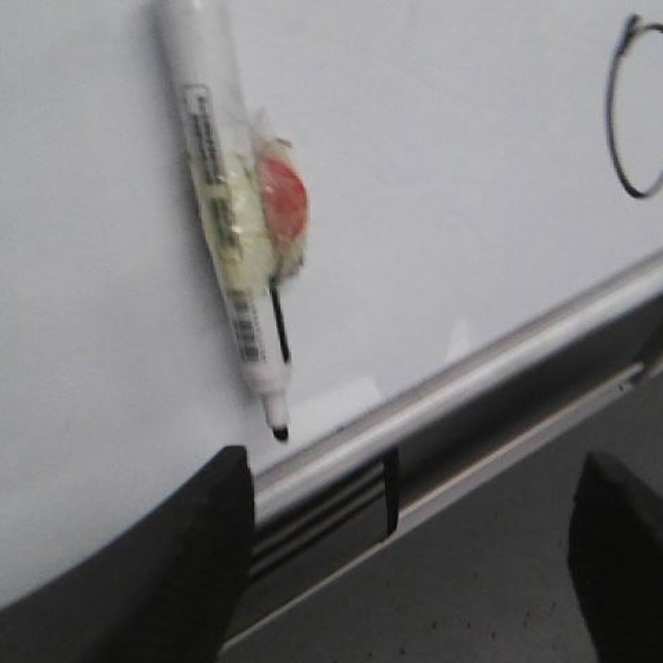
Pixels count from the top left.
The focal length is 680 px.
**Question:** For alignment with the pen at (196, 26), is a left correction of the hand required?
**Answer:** yes

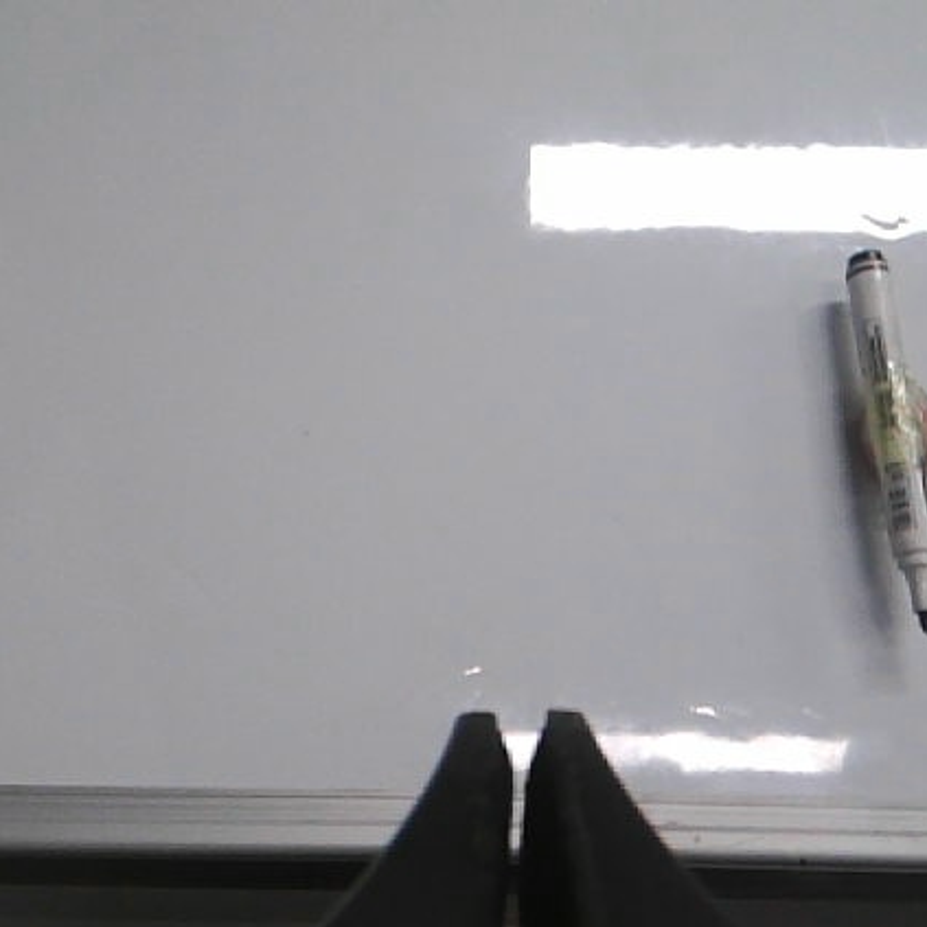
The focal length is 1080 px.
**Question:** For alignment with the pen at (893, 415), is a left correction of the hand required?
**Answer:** no

